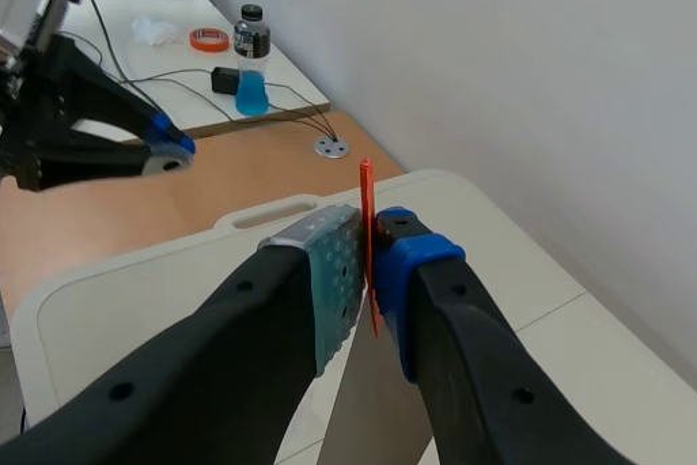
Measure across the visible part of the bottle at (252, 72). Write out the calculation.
Physical span: about 22.8 cm
Opposite edges: (252, 4), (252, 116)
Span in pixels = 116 - 4 = 112 px
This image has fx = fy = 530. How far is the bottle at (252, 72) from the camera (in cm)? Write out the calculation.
Depth = focal length * physical span / span in pixels = 530 * 22.8 / 112 = 107.9 cm
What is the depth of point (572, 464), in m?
0.056
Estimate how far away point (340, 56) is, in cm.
117.6
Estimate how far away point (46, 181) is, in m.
0.277
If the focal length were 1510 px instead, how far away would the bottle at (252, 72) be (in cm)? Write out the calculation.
Depth = focal length * physical span / span in pixels = 1510 * 22.8 / 112 = 307.4 cm
